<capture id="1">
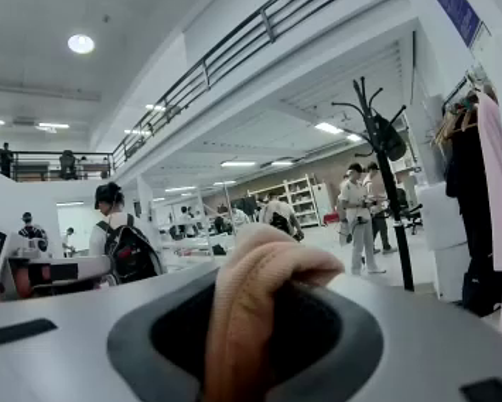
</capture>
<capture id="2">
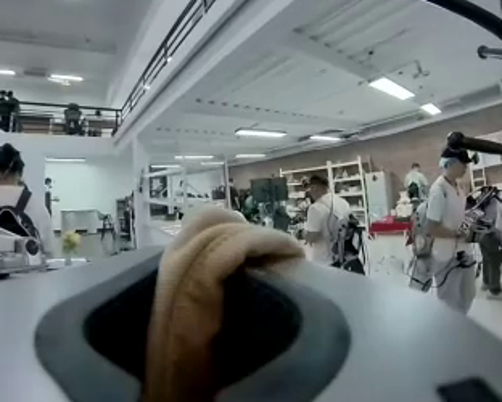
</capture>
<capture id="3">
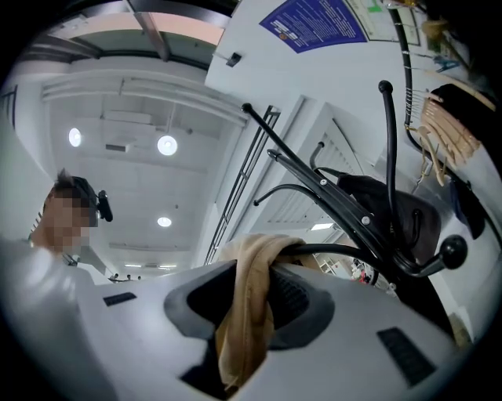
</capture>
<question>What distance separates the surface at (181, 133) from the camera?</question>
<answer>3.09 m.</answer>
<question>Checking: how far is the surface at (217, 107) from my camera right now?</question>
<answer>2.28 m.</answer>
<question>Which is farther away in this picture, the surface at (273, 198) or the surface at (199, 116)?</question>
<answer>The surface at (199, 116).</answer>
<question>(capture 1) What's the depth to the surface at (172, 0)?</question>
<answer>3.04 m.</answer>
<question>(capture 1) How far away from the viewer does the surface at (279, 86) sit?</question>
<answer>2.01 m.</answer>
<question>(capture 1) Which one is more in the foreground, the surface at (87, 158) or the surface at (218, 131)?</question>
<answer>The surface at (218, 131).</answer>
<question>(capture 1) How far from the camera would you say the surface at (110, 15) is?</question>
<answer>3.02 m.</answer>
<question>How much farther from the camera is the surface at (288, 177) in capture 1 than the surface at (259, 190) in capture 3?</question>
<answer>4.35 m.</answer>
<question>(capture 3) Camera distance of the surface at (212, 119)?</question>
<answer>3.19 m.</answer>
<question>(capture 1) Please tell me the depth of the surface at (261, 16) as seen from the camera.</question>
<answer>2.16 m.</answer>
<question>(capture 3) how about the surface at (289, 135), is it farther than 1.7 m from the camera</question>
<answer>No.</answer>
